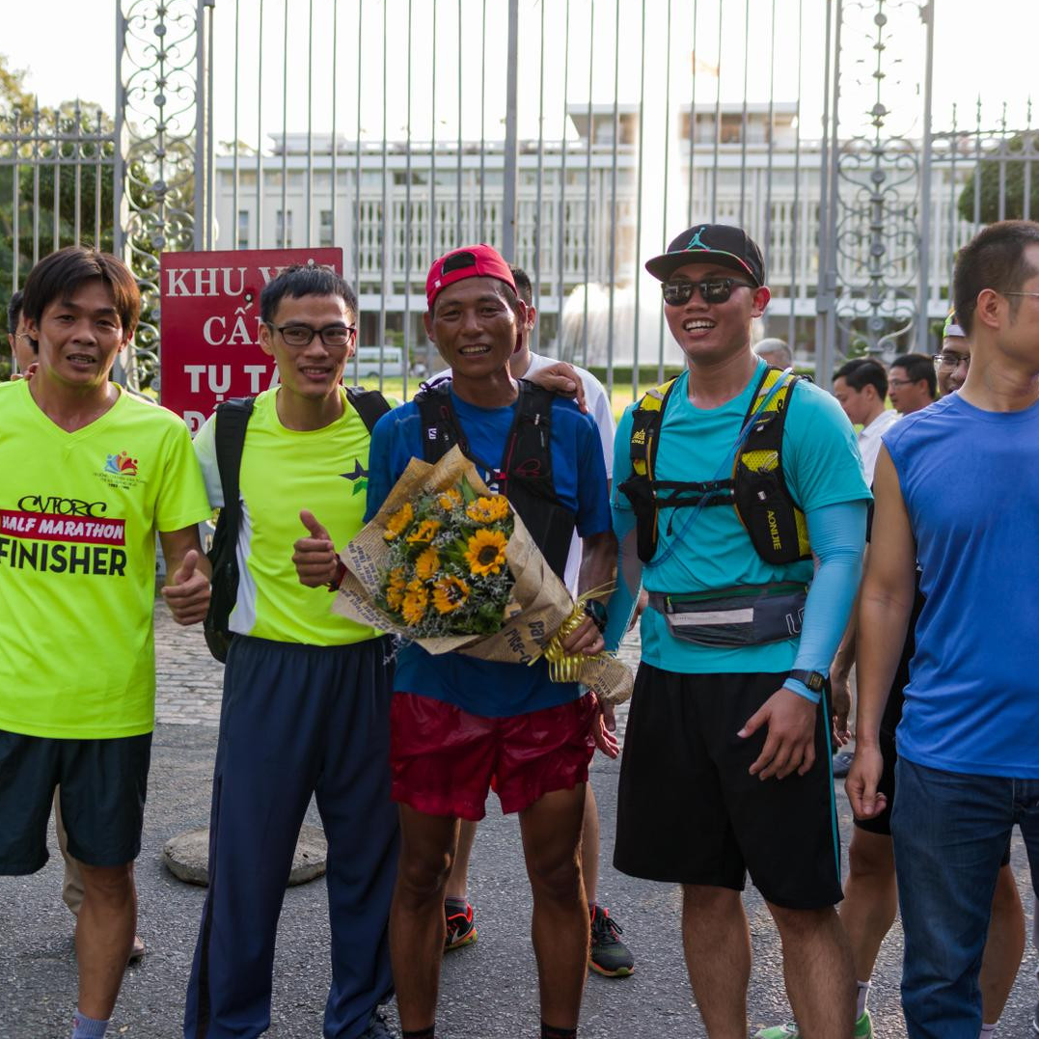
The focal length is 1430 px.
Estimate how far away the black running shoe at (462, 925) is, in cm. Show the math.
Opposite edges: (452, 899), (451, 951)
Physical span across the line of sight ≈ 15.0 cm
Apparent span = √((452 − 451)² + (951 − 899)²) = 52 px
Distance = focal length × physical span ÷ apparent span = 1430 × 15.0 ÷ 52 = 412.5 cm
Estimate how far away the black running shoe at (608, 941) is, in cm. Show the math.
Opposite edges: (606, 909), (604, 978)
Physical span across the line of sight ≈ 19.1 cm
Apparent span = √((606 − 604)² + (978 − 909)²) = 69 px
Distance = focal length × physical span ÷ apparent span = 1430 × 19.1 ÷ 69 = 395.8 cm
